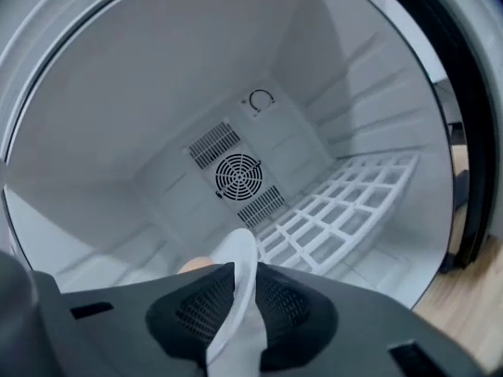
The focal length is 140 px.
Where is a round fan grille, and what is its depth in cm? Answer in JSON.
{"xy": [234, 178], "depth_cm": 24.4}
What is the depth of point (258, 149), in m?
0.246
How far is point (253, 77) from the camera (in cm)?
21.3
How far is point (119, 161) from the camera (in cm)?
16.5
